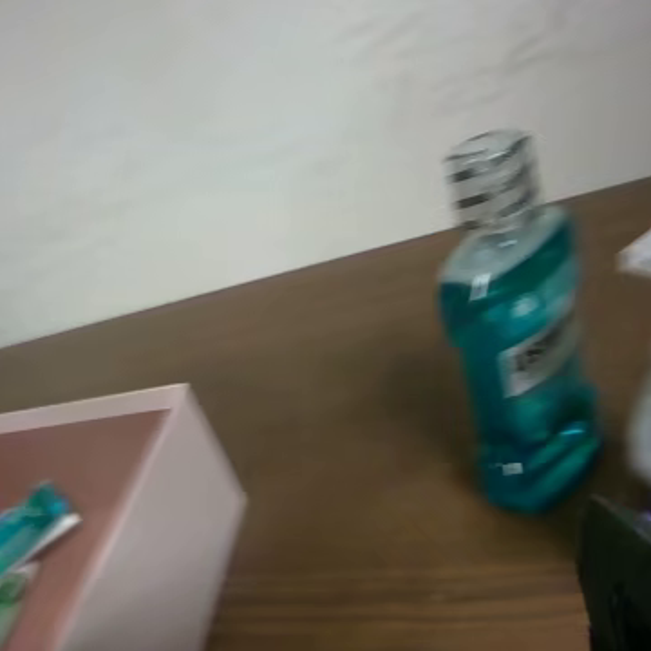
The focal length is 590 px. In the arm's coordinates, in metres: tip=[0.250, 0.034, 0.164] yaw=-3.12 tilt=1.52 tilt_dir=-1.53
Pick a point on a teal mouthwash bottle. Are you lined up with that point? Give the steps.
Teal mouthwash bottle: pixel (507, 281)
Spot straight below the gripper: below the image
Offset right in the image ≈ 0.087 m
Offset up in the image ≈ 0.145 m
Image right, in the arm's axes = (cos(yaw), sin(yaw)) = (cos(-3.12), sin(-3.12)) = (-1.000, -0.022)
Image up, in the arm's axes = (-sin(yaw), cos(yaw)) = (0.022, -1.000)
Move = offset right * image right + offset up * image up = 0.087 * (-1.000, -0.022) + 0.145 * (0.022, -1.000) = (-0.084, -0.147) m
Goal = tip + move = (0.250, 0.034) + (-0.084, -0.147) = (0.166, -0.113) m
Length of the move = sqrt((-0.084)^2 + (-0.147)^2) = 0.169 m
Lined up (within 0.02 m)? 0.169 >= 0.02, so no
